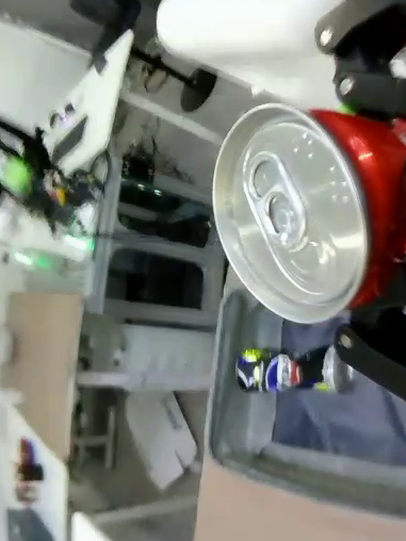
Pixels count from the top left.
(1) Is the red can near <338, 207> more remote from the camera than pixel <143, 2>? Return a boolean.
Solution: false
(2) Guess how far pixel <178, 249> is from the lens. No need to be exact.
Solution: about 163 centimeters
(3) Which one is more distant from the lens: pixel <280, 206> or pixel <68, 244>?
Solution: pixel <68, 244>
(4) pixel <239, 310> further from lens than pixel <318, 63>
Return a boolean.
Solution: true
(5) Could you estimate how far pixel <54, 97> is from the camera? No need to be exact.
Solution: about 284 centimeters
